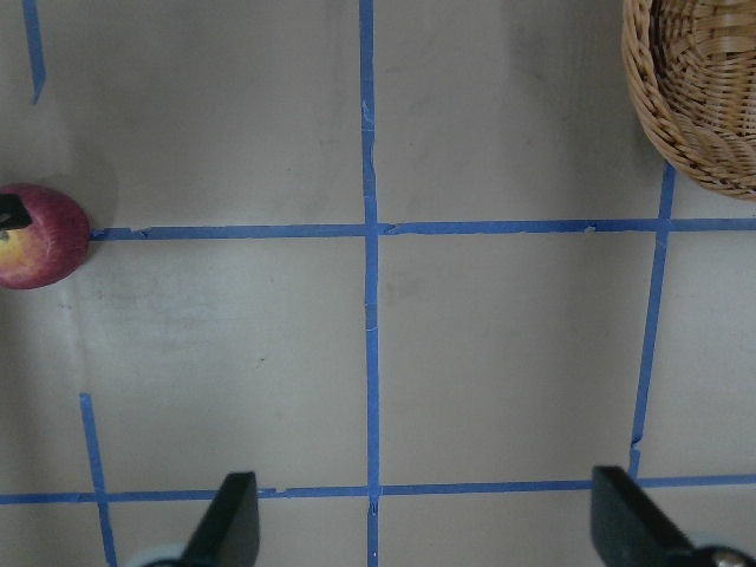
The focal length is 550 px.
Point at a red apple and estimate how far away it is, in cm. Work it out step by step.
Location: (40, 253)
Edge pixels: (44, 188), (44, 285)
Span in pixels = 285 − 188 = 97 px
True span ≈ 7.0 cm
Depth = focal length × true span ÷ span in pixels = 550 × 7.0 ÷ 97 = 39.7 cm
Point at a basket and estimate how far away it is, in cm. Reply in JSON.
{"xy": [689, 50], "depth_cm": 39.7}
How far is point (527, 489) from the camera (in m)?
0.503
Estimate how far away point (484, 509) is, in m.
0.506
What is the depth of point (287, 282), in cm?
44.7
